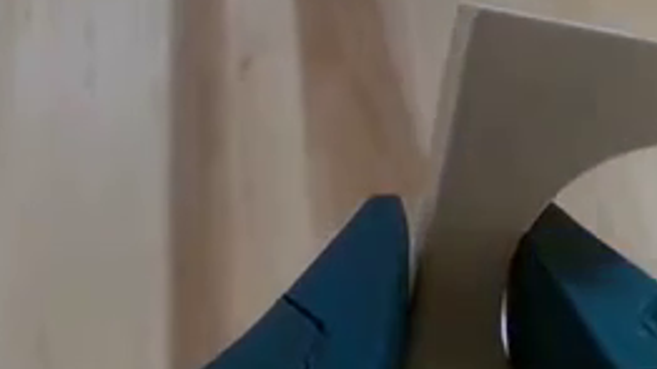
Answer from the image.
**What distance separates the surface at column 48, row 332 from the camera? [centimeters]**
22.5 cm

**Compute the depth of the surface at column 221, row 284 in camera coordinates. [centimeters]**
24.4 cm

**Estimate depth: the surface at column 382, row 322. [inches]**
2.9 in

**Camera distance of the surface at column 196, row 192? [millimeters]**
252 mm

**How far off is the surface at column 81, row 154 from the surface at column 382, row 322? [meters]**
0.189 m

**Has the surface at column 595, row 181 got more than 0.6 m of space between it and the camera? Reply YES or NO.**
NO

